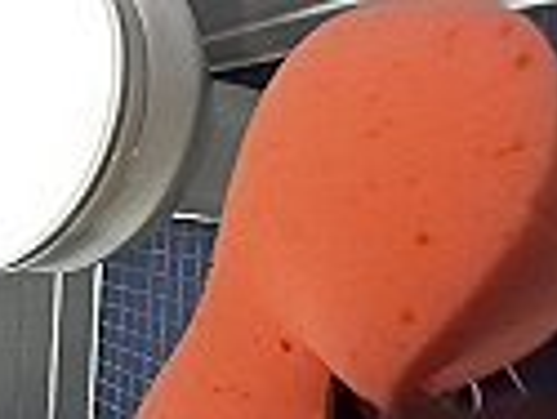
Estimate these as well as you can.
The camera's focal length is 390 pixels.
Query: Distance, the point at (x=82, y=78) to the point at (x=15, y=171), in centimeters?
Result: 12.8cm.
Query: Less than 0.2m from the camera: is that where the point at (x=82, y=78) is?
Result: No.
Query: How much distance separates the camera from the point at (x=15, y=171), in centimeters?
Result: 38.2cm.
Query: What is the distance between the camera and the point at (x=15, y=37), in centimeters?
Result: 38.1cm.
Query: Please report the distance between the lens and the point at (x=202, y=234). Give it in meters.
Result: 0.852m.
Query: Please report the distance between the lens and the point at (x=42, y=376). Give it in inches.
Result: 37.5in.
